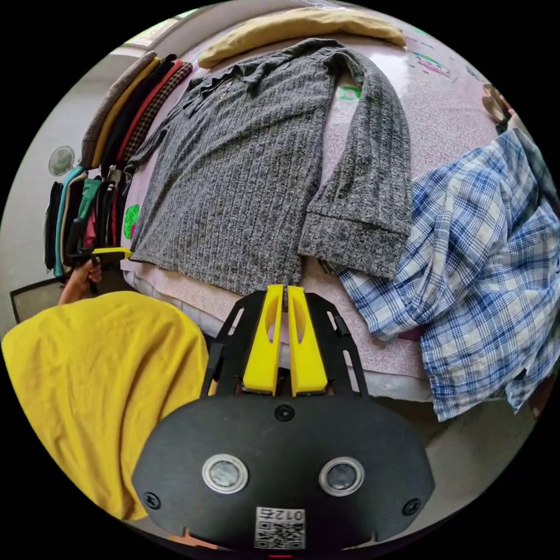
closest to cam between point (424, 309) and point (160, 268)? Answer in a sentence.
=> I'd say point (424, 309).
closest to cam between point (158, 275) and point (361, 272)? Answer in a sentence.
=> I'd say point (361, 272).
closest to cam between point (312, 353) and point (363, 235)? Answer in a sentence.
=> I'd say point (312, 353).
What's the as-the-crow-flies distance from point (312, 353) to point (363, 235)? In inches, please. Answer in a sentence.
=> I get 5.5 in.
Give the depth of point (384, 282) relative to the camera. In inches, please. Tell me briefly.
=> Looks like 6.3 in.
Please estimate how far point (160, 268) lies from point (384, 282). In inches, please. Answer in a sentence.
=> They're about 18.4 in apart.
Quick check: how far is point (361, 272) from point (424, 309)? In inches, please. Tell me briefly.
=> Approximately 3.2 in.
